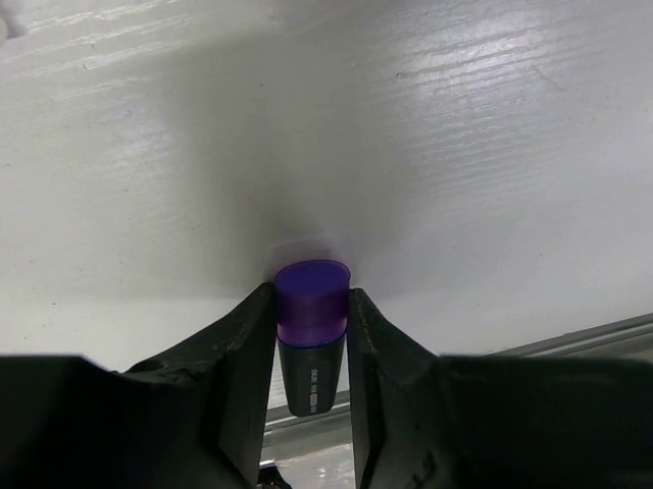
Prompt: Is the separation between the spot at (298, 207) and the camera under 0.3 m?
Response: yes

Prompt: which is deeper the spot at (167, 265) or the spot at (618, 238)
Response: I'd go with the spot at (618, 238).

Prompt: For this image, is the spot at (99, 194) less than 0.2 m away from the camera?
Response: yes

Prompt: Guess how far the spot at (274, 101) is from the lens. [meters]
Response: The depth is 0.100 m.

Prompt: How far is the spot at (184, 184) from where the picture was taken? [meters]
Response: 0.113 m or so.

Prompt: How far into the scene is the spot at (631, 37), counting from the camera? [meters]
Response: 0.103 m from the camera.

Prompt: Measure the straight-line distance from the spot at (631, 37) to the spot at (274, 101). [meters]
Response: Around 0.094 m.

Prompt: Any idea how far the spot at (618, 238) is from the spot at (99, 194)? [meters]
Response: roughly 0.191 m

